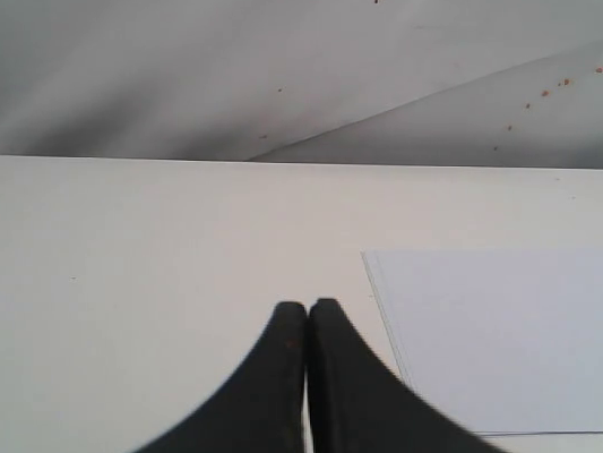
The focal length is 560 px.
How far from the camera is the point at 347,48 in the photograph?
72.6 centimetres

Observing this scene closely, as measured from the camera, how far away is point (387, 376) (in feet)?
0.281

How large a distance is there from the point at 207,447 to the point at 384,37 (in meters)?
0.719

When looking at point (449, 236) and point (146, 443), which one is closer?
point (146, 443)

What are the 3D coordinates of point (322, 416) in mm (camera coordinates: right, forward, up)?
(3, 88, -30)

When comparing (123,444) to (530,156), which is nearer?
(123,444)

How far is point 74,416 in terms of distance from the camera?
0.362 meters

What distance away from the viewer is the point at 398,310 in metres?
0.465

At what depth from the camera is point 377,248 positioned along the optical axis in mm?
546

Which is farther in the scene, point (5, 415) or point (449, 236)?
point (449, 236)

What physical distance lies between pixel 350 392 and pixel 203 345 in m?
0.356

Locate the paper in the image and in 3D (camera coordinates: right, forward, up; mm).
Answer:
(530, 335), at (181, 447, -86)

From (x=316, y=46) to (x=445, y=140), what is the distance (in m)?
0.237

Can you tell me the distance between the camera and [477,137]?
0.810 m

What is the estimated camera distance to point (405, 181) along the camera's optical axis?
68.4 cm

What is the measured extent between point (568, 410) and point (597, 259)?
0.215 m

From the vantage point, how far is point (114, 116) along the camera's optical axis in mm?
776

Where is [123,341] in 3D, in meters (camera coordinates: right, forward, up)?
(-0.133, 0.421, -0.086)
